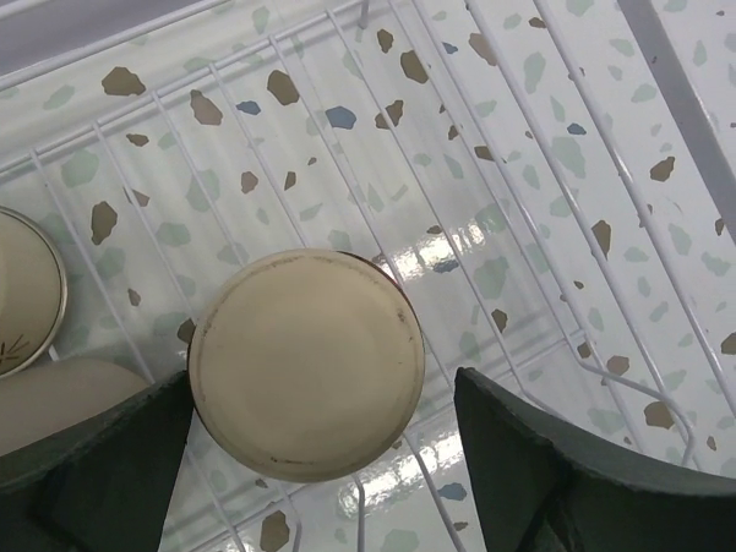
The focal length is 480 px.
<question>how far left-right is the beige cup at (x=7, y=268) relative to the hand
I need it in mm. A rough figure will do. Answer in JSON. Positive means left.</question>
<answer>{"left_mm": 115}</answer>
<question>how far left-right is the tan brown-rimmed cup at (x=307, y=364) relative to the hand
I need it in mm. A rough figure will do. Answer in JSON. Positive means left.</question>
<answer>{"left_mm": 4}</answer>
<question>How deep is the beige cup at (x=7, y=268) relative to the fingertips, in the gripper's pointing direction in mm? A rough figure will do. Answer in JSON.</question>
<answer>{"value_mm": 41}</answer>
